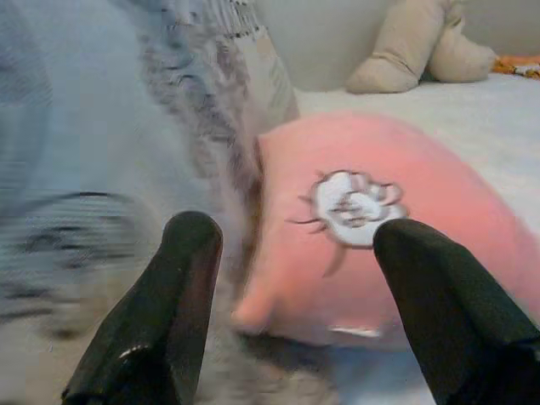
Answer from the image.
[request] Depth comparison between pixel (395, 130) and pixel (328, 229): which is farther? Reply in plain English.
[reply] It would be pixel (395, 130).
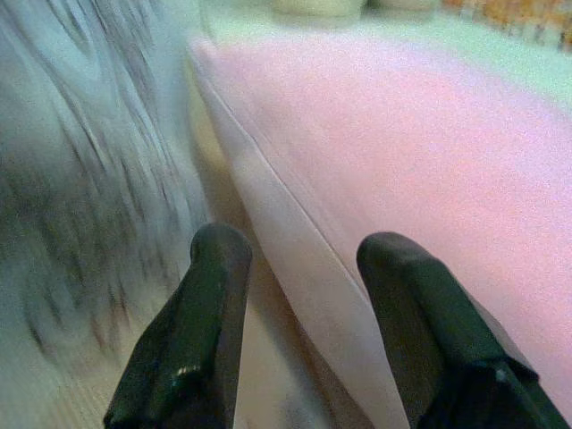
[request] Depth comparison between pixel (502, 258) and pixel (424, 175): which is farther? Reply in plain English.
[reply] It would be pixel (424, 175).
